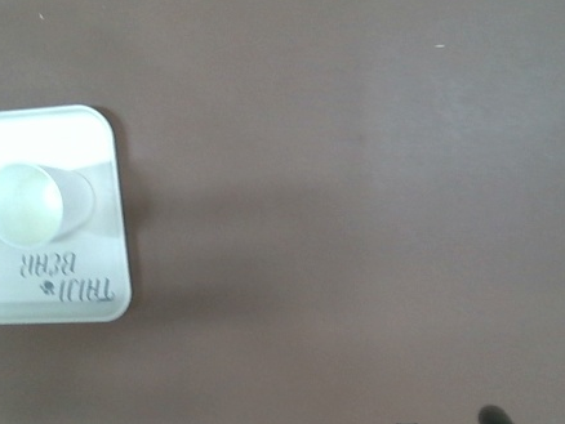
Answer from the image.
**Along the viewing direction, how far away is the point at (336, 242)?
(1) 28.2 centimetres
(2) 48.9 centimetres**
(2) 48.9 centimetres

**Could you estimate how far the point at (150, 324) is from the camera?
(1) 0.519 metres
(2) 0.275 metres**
(1) 0.519 metres

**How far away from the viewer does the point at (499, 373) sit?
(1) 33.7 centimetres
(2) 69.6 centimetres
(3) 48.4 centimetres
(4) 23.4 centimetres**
(3) 48.4 centimetres

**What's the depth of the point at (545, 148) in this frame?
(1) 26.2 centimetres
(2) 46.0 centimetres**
(2) 46.0 centimetres

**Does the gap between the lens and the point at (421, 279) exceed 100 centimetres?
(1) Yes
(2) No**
(2) No

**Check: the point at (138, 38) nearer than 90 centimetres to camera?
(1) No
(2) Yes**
(2) Yes

